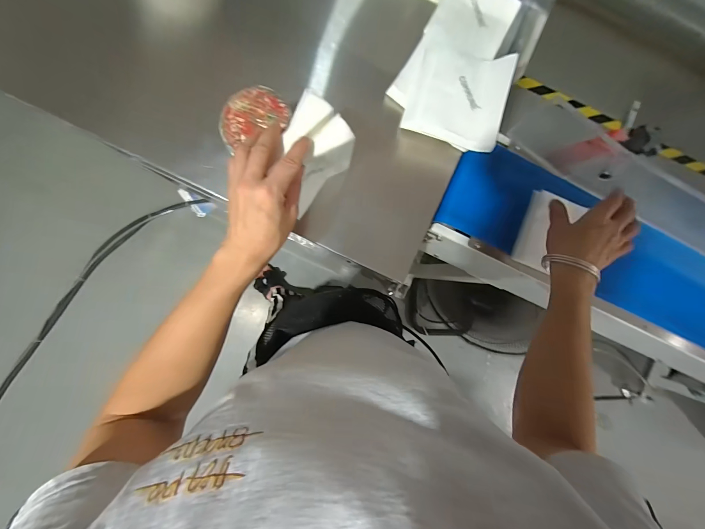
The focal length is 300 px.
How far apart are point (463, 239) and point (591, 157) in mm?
222

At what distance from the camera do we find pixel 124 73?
676 millimetres

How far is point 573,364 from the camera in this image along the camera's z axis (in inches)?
13.41

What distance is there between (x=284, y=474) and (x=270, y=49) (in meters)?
1.111

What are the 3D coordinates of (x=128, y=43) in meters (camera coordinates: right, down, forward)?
(-0.496, -0.488, 0.655)

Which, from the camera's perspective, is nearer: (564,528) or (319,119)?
(564,528)

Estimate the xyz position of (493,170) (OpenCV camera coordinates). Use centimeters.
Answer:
(23.0, -15.3, 48.3)

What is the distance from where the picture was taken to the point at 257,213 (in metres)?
0.288

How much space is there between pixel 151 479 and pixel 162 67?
90.8cm

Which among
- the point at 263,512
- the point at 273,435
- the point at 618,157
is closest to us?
the point at 263,512

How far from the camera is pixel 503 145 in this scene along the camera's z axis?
49.1 centimetres

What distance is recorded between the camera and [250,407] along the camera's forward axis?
20.3 centimetres

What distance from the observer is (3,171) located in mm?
1211

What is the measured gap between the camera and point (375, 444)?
0.180 meters

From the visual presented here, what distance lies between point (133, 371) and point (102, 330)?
1389 mm

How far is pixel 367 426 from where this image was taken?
0.190 metres

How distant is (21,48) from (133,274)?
104.1 centimetres

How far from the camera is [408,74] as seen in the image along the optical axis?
1.466ft

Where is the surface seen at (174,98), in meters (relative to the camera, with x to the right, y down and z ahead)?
(-0.478, -0.444, 0.793)

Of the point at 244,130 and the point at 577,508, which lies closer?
the point at 577,508

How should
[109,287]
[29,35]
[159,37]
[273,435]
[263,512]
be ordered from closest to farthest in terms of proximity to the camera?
[263,512] → [273,435] → [29,35] → [159,37] → [109,287]

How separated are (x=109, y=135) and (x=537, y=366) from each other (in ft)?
3.153

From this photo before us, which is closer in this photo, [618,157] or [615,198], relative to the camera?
[615,198]
